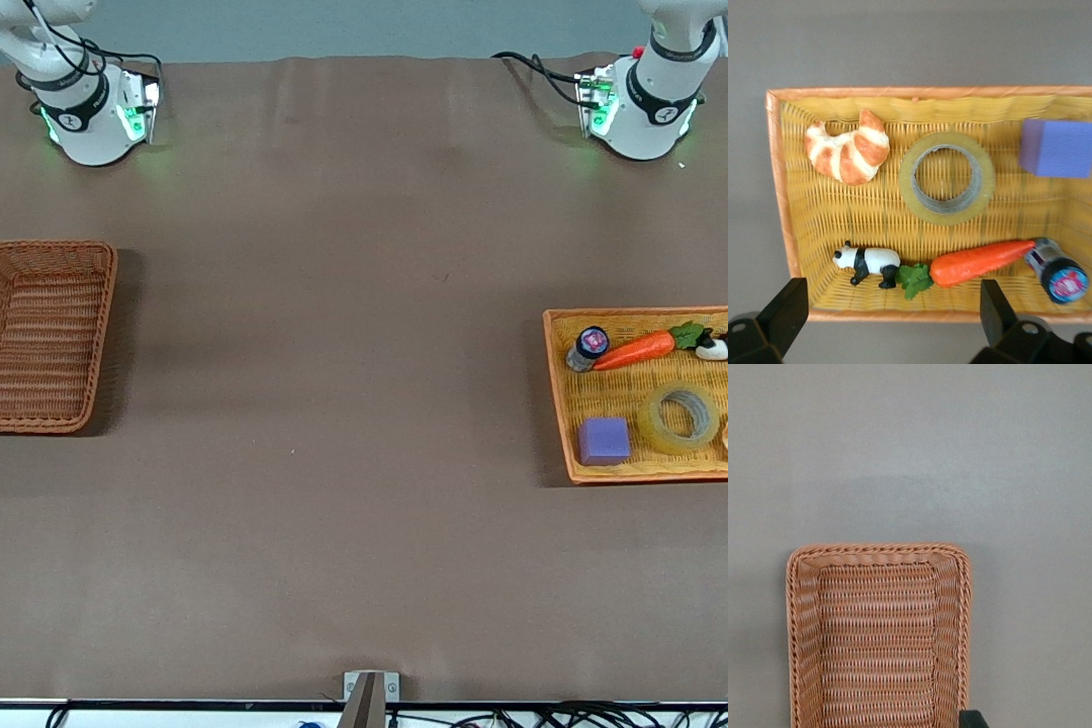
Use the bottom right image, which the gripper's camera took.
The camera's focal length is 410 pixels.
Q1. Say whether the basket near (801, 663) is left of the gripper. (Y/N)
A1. Y.

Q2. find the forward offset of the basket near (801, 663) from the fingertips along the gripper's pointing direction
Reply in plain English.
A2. Depth-wise, along the approach, the basket near (801, 663) lies in front of the fingers by 39.4 cm.

